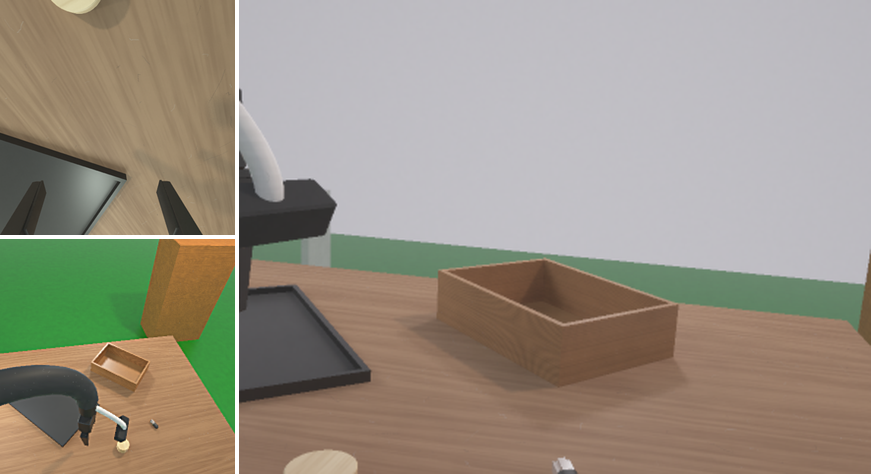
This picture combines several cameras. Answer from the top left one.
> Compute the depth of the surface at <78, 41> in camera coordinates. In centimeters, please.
14.3 cm
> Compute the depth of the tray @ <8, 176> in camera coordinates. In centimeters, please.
20.7 cm
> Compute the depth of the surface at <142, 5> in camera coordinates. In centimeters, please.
13.4 cm
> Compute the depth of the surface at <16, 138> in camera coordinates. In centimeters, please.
18.4 cm
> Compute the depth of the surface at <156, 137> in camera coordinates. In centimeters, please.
19.5 cm
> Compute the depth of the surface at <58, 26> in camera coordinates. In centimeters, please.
13.6 cm
